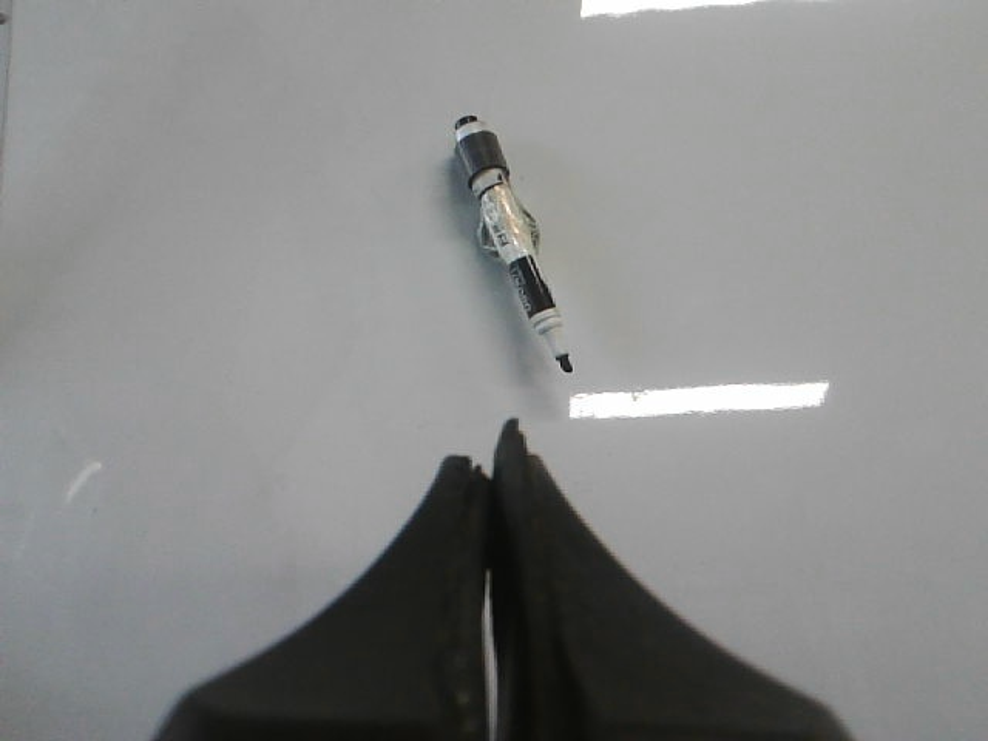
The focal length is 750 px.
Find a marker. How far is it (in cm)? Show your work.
Pixel: (510, 230)
Endpoints: (457, 121), (571, 371)
Size in pixels = sqrt((571 - 457)^2 + (371 - 121)^2) = 275 px
Real size ≈ 13.6 cm
Depth = focal length * real size / size in pixels = 750 * 13.6 / 275 = 37.1 cm
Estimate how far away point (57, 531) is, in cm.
36.5
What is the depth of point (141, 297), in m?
0.385
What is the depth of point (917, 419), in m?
0.361
